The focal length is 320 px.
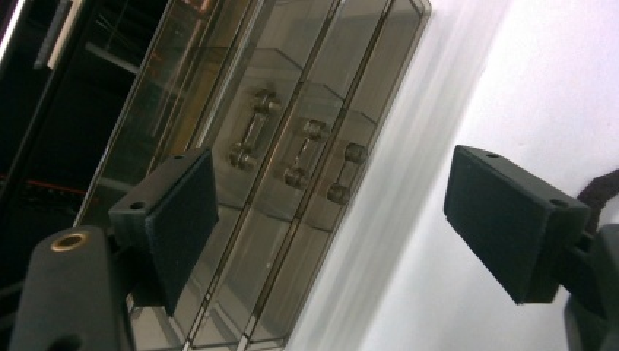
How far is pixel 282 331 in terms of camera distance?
0.192 metres

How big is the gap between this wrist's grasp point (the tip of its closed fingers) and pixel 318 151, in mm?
59

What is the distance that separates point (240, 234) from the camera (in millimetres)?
152

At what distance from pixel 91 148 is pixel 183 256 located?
4.628ft

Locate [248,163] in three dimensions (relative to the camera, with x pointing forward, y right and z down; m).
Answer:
(0.131, -0.025, -0.005)

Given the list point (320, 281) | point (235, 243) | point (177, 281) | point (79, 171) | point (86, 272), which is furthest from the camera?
point (79, 171)

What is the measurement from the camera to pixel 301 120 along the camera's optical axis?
0.511 ft

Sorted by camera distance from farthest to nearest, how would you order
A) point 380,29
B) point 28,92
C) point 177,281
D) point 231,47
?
point 28,92, point 380,29, point 231,47, point 177,281

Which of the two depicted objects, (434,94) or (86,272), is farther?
(434,94)

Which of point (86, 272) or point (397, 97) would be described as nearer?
point (86, 272)

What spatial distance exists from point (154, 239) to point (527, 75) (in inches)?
6.73

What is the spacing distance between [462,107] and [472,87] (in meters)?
0.012

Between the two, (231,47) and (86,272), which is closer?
(86,272)

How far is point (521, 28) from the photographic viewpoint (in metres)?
0.158

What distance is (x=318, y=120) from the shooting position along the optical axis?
0.535ft

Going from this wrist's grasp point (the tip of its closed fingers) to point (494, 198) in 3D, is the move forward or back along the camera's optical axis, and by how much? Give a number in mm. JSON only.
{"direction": "back", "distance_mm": 33}

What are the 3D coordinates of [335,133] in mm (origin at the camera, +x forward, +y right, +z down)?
(173, 14, -23)

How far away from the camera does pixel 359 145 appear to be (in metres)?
0.187

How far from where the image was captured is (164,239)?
0.072m

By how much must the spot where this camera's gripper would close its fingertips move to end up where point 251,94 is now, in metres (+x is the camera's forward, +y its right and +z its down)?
(0.022, -0.034, -0.036)

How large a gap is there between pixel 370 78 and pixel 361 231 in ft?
0.288

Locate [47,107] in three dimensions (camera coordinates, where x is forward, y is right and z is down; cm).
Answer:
(81.9, -68.3, -17.8)

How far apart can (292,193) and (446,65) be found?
114mm

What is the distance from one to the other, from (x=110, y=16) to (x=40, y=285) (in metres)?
1.345

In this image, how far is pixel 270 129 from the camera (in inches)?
5.55

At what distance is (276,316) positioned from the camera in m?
0.185

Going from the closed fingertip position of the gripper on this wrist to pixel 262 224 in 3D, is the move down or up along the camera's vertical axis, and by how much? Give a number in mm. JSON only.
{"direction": "down", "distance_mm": 22}
